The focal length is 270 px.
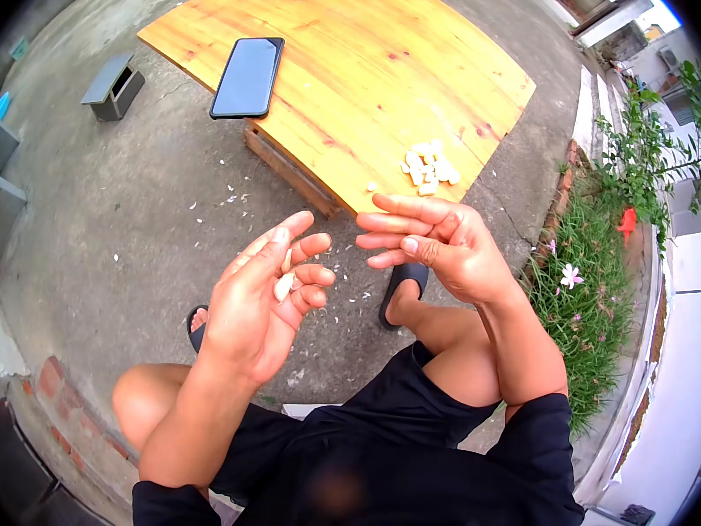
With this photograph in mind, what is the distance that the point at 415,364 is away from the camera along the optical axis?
17.71 inches

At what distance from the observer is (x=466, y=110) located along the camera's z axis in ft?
1.197

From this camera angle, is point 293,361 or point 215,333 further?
point 293,361

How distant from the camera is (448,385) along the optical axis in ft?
1.193

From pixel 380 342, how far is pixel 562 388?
615mm

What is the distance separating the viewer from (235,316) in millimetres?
178

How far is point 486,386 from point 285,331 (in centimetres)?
30.4

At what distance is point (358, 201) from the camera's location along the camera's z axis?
0.304 meters

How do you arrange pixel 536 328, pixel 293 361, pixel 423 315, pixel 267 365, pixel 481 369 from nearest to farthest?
1. pixel 267 365
2. pixel 536 328
3. pixel 481 369
4. pixel 423 315
5. pixel 293 361

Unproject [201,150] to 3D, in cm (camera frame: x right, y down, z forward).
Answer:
(-49.4, -38.0, 74.2)

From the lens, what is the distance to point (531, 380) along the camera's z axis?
25.6 centimetres

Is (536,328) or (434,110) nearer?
(536,328)

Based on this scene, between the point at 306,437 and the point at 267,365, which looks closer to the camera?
the point at 267,365

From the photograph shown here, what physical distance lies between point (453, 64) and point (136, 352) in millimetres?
1113

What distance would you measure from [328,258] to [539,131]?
5.012 ft

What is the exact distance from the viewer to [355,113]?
317 millimetres

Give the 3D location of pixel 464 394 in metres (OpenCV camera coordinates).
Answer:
(0.173, 0.196, 0.344)

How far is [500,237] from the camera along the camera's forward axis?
974 mm

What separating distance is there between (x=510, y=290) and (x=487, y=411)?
10.36 inches

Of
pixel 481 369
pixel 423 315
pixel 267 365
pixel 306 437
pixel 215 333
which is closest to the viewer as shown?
pixel 215 333

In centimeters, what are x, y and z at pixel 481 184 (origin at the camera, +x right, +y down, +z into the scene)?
(53.8, -32.2, 97.7)

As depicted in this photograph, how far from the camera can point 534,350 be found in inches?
9.92

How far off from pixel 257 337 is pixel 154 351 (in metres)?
0.724
